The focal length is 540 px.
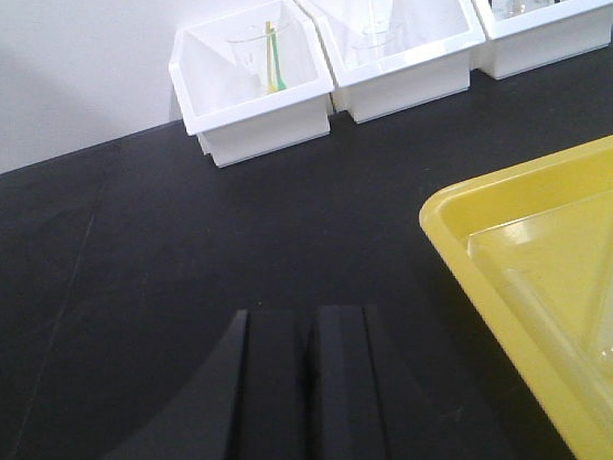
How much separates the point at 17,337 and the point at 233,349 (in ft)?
1.29

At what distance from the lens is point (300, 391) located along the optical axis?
0.295ft

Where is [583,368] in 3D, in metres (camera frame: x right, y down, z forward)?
(0.137, 0.069, 0.273)

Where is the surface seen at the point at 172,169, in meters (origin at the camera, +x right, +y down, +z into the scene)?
(-0.154, -0.070, 0.621)

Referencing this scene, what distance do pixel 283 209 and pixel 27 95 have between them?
0.45 metres

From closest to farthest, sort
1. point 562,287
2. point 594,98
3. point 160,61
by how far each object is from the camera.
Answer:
1. point 562,287
2. point 594,98
3. point 160,61

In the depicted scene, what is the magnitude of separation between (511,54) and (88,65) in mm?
523

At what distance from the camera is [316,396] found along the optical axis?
0.09m

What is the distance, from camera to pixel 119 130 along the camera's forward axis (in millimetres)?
761

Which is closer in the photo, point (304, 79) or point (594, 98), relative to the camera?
point (594, 98)

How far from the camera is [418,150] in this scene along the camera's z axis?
50.5cm

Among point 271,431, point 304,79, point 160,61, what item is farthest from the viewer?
point 160,61

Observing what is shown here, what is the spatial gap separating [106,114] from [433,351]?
60.7cm

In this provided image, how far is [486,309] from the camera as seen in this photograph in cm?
27.9

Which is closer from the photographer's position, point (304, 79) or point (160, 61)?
point (304, 79)

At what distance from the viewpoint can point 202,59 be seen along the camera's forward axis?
69.5 cm

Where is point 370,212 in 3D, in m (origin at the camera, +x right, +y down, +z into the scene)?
(0.053, -0.014, 0.440)

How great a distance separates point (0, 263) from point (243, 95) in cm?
34.0

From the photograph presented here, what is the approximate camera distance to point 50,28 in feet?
2.23

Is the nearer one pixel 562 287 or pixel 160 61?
pixel 562 287

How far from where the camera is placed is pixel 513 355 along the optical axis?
0.25 metres

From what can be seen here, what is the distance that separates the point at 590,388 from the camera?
26.3cm

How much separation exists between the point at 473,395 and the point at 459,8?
42.1 cm
